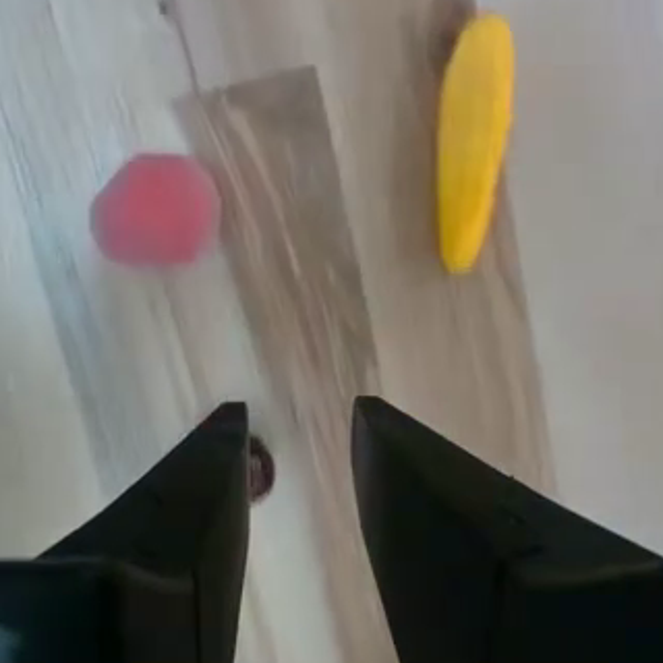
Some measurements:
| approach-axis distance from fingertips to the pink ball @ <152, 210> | 0.068 m |
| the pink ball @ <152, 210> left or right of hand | Left |
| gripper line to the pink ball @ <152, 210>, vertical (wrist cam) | Up: 0.022 m |
